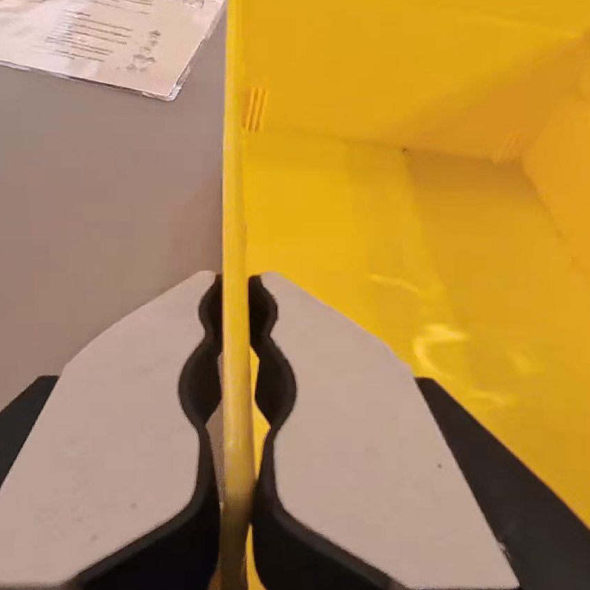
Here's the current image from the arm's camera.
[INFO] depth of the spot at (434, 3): 30 centimetres
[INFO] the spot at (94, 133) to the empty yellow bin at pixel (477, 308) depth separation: 6 centimetres
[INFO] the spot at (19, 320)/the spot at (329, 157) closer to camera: the spot at (19, 320)
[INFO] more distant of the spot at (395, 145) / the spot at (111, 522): the spot at (395, 145)
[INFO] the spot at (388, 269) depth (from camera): 28 centimetres
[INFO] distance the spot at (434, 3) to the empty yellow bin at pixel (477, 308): 16 centimetres
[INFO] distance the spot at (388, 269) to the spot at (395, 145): 11 centimetres
